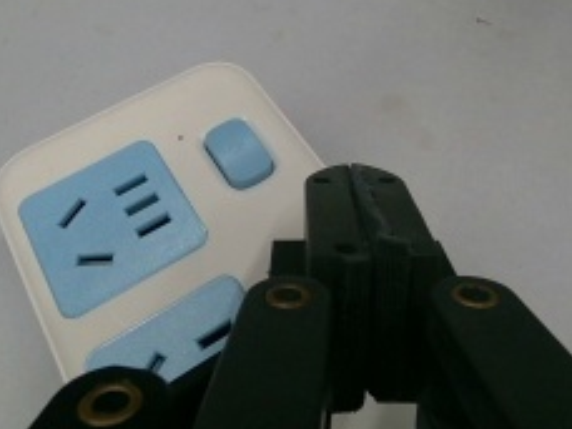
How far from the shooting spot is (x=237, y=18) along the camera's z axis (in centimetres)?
18.6

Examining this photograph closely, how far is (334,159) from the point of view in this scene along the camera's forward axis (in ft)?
0.514

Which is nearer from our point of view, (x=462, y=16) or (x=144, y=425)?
(x=144, y=425)

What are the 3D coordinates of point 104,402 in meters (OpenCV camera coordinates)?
(-0.020, 0.021, 0.062)

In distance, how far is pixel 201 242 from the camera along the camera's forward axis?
0.119 m

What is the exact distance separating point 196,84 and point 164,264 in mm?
48

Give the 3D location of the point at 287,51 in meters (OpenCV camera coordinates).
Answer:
(0.001, -0.053, 0.178)

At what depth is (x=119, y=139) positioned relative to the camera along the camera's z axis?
0.134m

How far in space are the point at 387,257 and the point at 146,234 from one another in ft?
0.200

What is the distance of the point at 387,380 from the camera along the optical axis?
8.1cm

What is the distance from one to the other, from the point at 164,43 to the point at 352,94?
0.218ft

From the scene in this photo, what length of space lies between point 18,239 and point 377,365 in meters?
0.086

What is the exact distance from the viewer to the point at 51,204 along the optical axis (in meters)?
0.127

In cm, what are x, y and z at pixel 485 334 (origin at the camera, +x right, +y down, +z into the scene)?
(2.5, 1.5, 6.6)

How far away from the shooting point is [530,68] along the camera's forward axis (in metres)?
0.169

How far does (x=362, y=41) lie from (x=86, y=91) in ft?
0.300

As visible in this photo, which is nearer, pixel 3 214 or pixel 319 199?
pixel 319 199

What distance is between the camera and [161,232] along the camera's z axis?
0.398 feet

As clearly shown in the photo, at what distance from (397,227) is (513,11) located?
131 mm

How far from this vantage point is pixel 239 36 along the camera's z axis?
18.2 centimetres

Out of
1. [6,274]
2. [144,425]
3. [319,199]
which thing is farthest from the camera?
[6,274]

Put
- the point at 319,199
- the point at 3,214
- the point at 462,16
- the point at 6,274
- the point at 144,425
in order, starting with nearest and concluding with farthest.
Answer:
the point at 144,425, the point at 319,199, the point at 3,214, the point at 6,274, the point at 462,16
